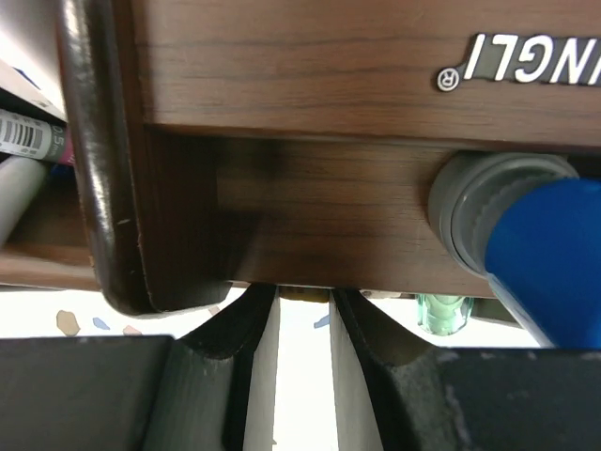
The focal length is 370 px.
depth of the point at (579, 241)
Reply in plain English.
Close to 1.9 inches.

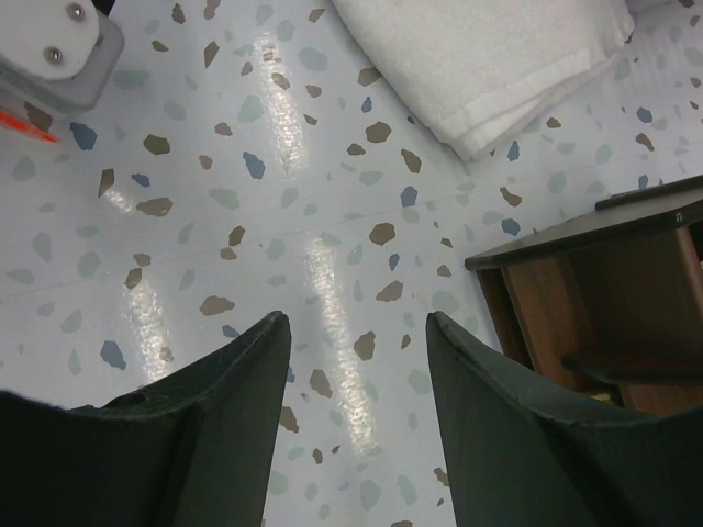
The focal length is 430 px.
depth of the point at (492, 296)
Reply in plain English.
Close to 12.1 inches.

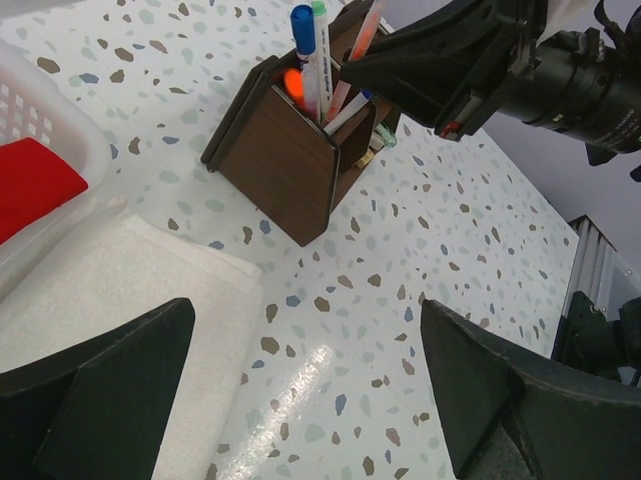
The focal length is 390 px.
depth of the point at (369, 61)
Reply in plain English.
Close to 10.6 inches.

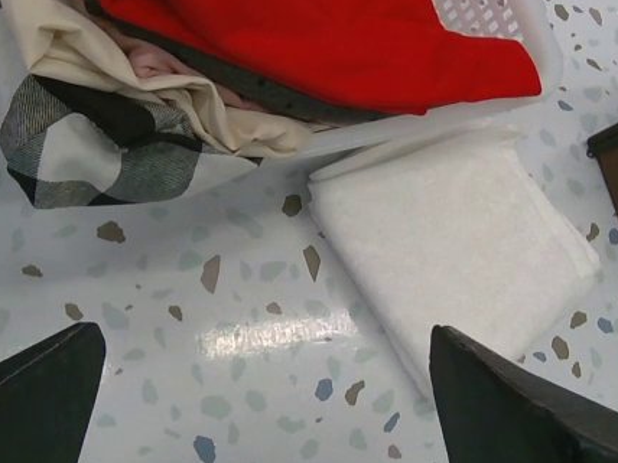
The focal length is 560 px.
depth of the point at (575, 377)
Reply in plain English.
Close to 17.4 inches.

